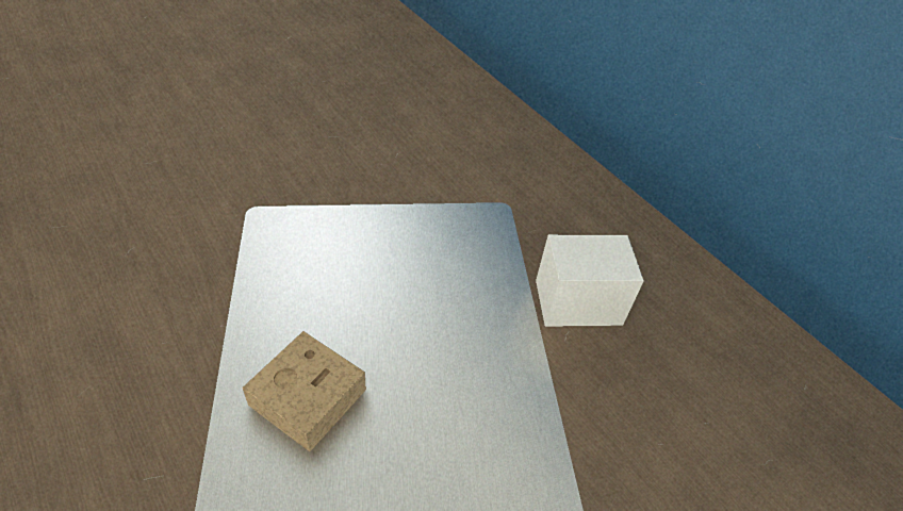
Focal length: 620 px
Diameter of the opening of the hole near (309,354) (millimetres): 9
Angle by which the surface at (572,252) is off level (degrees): 0
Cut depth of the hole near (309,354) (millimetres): 4
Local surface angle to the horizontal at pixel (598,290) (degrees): 90
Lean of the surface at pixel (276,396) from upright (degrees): 90
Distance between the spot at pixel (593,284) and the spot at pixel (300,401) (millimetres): 268
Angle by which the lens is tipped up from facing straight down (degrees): 42
